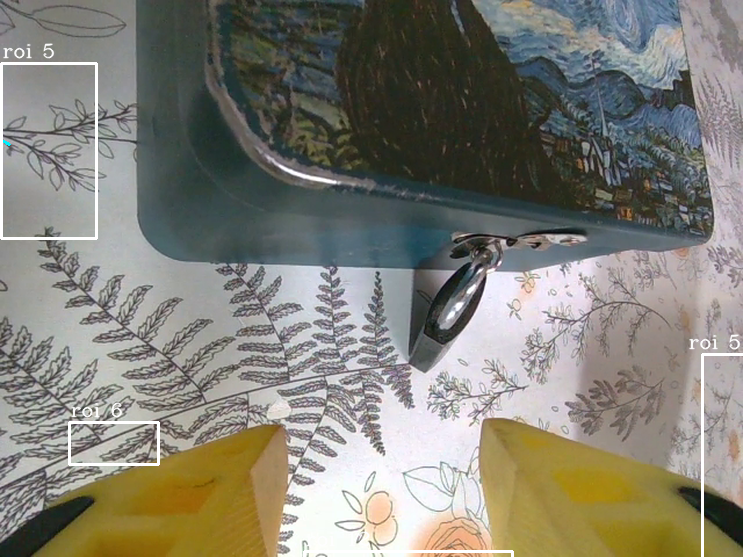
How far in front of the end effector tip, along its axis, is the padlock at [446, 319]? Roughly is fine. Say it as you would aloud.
Four centimetres.
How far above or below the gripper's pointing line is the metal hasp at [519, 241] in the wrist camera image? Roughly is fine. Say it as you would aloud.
Three centimetres up.
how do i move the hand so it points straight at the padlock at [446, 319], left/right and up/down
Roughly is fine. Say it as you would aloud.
Two centimetres to the right, zero centimetres up.
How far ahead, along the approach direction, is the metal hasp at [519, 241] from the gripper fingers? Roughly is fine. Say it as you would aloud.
Four centimetres.
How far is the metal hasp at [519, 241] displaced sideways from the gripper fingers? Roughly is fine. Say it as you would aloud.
Three centimetres to the right.
